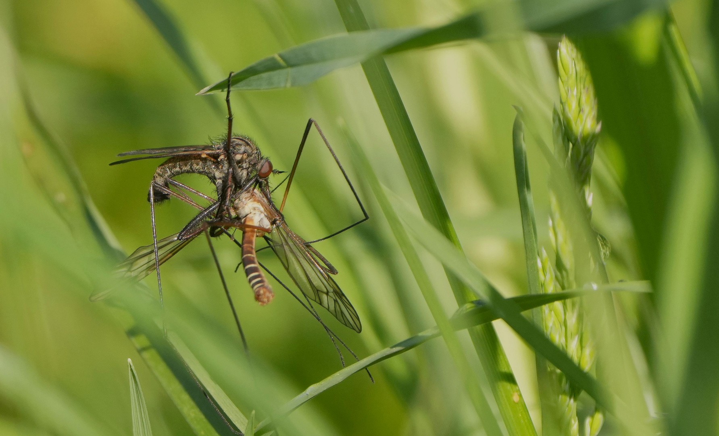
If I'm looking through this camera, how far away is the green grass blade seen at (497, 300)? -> Looking through the camera, the green grass blade seen at (497, 300) is about 0.066 m away.
